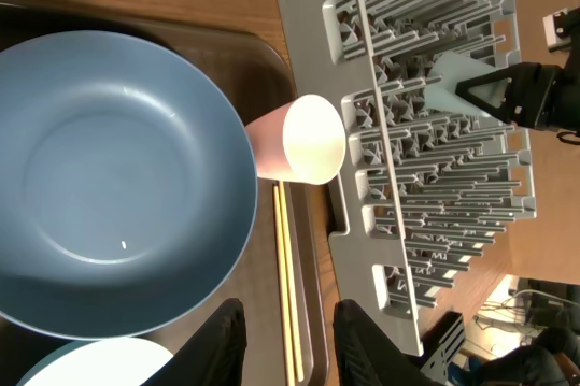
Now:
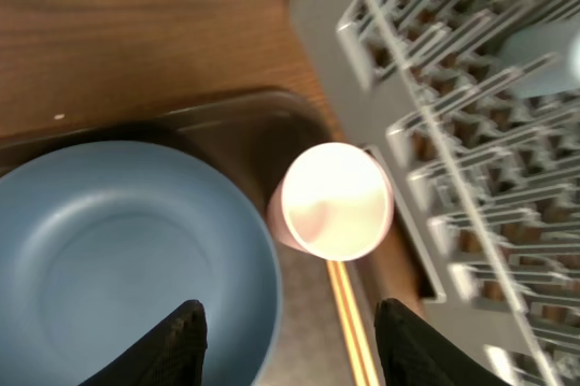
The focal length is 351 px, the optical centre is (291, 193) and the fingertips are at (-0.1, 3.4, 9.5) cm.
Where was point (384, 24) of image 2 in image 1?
[366, 17]
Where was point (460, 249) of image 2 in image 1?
[369, 196]
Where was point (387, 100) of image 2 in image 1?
[350, 75]
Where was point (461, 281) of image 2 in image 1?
[366, 218]
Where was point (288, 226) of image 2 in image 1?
[285, 151]
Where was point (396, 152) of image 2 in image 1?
[345, 116]
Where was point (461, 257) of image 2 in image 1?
[369, 201]
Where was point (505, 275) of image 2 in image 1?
[400, 214]
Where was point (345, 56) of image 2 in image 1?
[325, 30]
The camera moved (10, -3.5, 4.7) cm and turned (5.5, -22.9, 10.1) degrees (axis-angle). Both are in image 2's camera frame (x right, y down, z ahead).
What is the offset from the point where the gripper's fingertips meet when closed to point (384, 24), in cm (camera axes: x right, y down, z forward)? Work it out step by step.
In image 1: (366, 17)
Lens distortion: small
Without the rotation = (366, 17) rotated by (-5.5, 22.9, -10.1) degrees = (491, 8)
Parallax in x = 491 − 384 = 107 px
Pixels from centre = 491 − 291 = 200 px
Depth = (focal length × move right − pixels from centre × move ahead) / parallax = (351 × 10 − 200 × 4.7) / 107 = (3510 − 940) / 107 = 2570 / 107 = 24.0 cm
Right of the camera ≈ 6.4 cm
Down from the camera ≈ -11.7 cm
Offset = (right, down, depth) − fingertips = (6.4, -11.7, 24.0) − (-0.1, 3.4, 9.5) = (6.5, -15.1, 14.5) cm
Would the fingertips close on that exact spot? no
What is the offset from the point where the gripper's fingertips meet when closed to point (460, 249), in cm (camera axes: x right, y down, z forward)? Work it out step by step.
In image 1: (369, 196)
Lens distortion: small
Without the rotation = (369, 196) rotated by (-5.5, 22.9, -10.1) degrees = (543, 203)
Parallax in x = 543 − 460 = 83 px
Pixels from centre = 543 − 291 = 252 px
Depth = (focal length × move right − pixels from centre × move ahead) / parallax = (351 × 10 − 252 × 4.7) / 83 = (3510 − 1184.4) / 83 = 2325.6 / 83 = 28.0 cm
Right of the camera = (x − centre x) × depth / focal length = (460 − 291) × 28.0 / 351 = 13.5 cm
Down from the camera = (y − centre y) × depth / focal length = (249 − 193) × 28.0 / 351 = 4.5 cm
Offset = (right, down, depth) − fingertips = (13.5, 4.5, 28.0) − (-0.1, 3.4, 9.5) = (13.6, 1.1, 18.5) cm
Would the fingertips close on that exact spot? no
